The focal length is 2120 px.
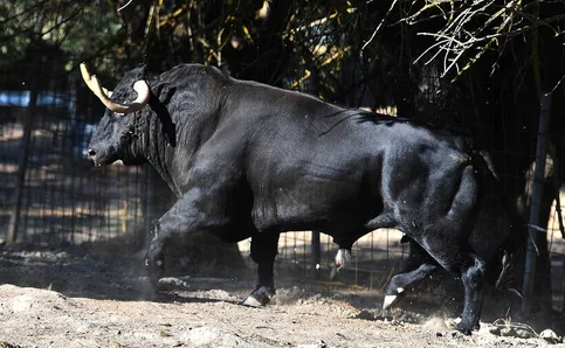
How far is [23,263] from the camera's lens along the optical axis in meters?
20.5

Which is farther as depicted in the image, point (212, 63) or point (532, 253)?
point (212, 63)

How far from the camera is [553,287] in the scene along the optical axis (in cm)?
2190

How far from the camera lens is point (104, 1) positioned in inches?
956

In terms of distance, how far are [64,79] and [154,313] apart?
10.6 m

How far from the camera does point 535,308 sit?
1773 centimetres

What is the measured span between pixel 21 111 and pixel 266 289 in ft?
37.4

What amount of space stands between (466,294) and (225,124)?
234 centimetres

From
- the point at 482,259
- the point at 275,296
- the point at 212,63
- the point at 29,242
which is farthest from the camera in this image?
the point at 29,242

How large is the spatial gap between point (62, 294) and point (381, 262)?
351 inches

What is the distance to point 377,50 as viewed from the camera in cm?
1903

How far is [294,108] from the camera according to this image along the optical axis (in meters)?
15.6

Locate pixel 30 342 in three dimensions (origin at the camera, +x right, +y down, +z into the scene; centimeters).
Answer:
(-137, 92, 1157)

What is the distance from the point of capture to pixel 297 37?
18.5m

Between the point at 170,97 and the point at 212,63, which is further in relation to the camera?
the point at 212,63

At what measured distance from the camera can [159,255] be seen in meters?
15.6

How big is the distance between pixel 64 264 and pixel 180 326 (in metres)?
7.75

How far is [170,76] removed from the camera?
16.3 metres

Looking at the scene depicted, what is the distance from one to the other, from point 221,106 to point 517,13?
111 inches

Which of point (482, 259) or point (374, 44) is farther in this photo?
point (374, 44)

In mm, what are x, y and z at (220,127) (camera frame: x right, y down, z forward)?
(-464, -346, 15874)

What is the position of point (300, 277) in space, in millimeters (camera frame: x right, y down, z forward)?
(173, 1023, 20935)

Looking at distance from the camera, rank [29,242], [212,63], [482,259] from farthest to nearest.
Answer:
[29,242] → [212,63] → [482,259]
